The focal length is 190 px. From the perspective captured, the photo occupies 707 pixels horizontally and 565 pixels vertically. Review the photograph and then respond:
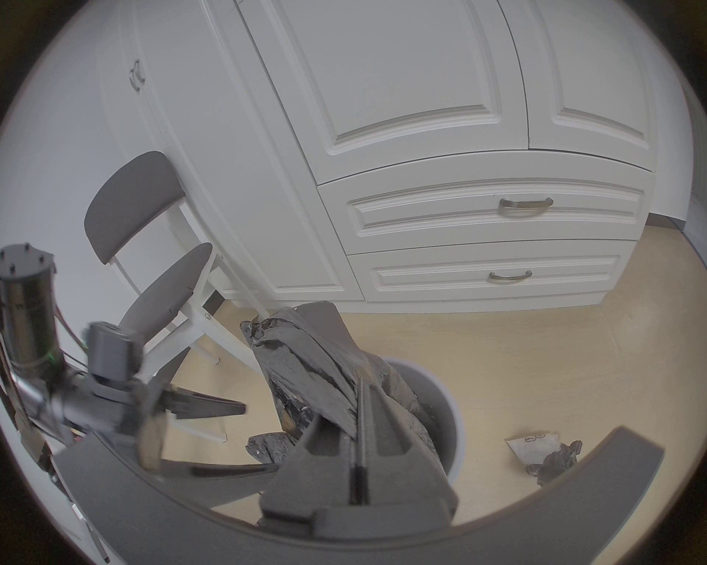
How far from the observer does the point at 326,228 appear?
0.44 metres

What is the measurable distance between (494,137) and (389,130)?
0.17 metres

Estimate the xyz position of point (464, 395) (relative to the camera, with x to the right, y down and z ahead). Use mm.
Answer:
(267, 271, 378)

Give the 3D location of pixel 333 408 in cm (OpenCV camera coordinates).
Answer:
(-0.8, 5.1, 6.8)

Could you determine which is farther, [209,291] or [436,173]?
[209,291]

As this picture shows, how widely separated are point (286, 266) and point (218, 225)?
0.873ft

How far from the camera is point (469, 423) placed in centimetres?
32.7

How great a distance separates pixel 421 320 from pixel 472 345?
0.17 meters

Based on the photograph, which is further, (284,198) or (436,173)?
(284,198)

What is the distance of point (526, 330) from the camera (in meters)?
0.41

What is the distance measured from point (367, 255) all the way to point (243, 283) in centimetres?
56.1

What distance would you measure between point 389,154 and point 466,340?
496mm

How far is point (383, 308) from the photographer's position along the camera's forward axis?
61.4 cm

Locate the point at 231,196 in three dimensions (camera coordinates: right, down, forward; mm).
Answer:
(-324, -231, 424)

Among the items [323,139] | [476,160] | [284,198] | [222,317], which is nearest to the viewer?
[476,160]

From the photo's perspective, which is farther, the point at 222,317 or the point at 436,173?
the point at 222,317

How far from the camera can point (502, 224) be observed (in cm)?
30.6

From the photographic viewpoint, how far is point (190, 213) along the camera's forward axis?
450 millimetres

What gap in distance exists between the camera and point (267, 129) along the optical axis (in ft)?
0.94

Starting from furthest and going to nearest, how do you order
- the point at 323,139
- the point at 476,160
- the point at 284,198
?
the point at 284,198, the point at 323,139, the point at 476,160

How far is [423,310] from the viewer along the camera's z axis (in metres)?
0.57

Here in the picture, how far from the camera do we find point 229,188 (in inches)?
16.06

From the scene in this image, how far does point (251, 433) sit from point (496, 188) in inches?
34.12
